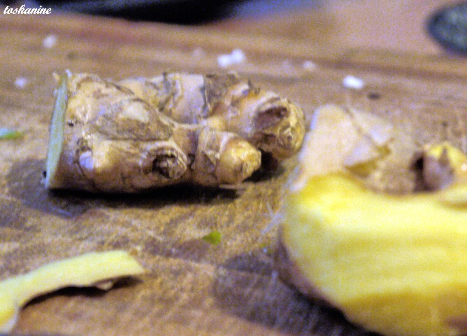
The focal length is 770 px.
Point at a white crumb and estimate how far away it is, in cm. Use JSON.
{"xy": [231, 58], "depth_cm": 25.0}
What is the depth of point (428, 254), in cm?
15.5
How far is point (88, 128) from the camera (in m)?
0.183
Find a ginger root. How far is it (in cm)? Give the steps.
Position in the image: (164, 131)
Edges: (50, 138), (302, 123)
Span in pixels = √((302 − 50)² + (138 − 123)²) = 252 px
Physical span ≈ 6.1 cm
Distance = focal length × physical span / span in pixels = 770 × 6.1 / 252 = 18.6 cm
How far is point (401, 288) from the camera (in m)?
0.155
